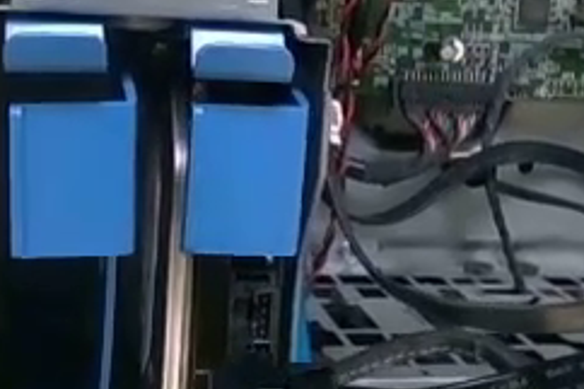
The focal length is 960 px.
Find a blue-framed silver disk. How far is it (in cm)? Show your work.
Location: (244, 172)
Endpoints: (245, 254), (251, 29)
Size in pixels = √((251 - 245)² + (254 - 29)²) = 225 px
Actual size ≈ 3.8 cm
Distance = focal length · actual size / size in pixels = 960 · 3.8 / 225 = 16.2 cm
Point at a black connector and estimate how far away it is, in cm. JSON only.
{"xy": [244, 322], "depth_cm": 17.3}
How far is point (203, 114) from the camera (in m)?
0.16
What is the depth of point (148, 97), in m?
0.17
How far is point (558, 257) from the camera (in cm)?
33.5
